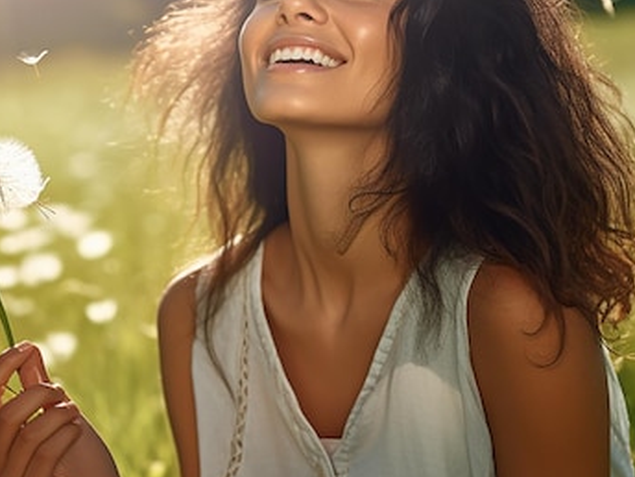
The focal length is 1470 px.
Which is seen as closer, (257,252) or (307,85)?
(307,85)

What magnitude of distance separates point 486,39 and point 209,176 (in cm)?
58

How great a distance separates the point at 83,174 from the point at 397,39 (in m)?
4.42

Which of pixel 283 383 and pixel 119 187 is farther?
pixel 119 187

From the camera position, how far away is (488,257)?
209cm

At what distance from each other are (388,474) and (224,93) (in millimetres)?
792

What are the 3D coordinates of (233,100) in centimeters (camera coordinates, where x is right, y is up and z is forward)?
(-15, 24, 259)

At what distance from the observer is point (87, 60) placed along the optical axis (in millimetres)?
19658

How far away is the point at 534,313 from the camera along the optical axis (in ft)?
6.61

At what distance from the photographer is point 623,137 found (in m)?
2.46

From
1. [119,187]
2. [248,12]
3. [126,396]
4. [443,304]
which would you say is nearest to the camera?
[443,304]

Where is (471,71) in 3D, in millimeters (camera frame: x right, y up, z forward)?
(234, 255, 2262)

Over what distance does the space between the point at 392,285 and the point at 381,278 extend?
24 millimetres

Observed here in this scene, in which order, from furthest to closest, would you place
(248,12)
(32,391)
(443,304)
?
(248,12) → (443,304) → (32,391)

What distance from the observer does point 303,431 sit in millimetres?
2232

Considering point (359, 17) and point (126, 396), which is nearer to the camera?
point (359, 17)

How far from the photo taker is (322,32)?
2087 millimetres

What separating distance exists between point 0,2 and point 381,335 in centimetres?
2697

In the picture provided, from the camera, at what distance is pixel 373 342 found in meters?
2.22

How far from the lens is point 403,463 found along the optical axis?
2161mm

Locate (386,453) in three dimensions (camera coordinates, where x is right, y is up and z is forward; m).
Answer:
(0.10, -0.31, 2.17)

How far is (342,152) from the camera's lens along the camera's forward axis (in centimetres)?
218

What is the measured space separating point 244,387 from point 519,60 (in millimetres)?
671
